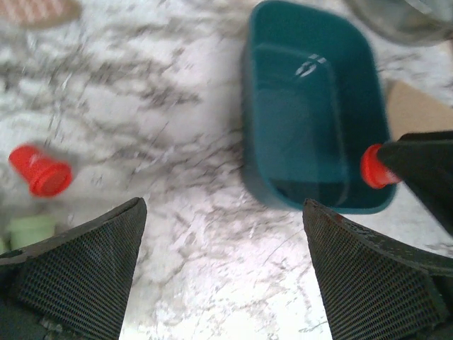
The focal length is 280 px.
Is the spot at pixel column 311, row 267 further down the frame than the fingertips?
Yes.
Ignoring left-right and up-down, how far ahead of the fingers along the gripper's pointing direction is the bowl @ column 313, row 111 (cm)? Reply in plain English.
The remaining forward travel before the fingers are even with the bowl @ column 313, row 111 is 21.0 cm.
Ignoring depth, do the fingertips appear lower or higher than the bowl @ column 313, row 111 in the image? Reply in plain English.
The fingertips are lower in the image.
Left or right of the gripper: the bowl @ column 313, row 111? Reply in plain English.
Relative to the end effector, the bowl @ column 313, row 111 falls on the right.
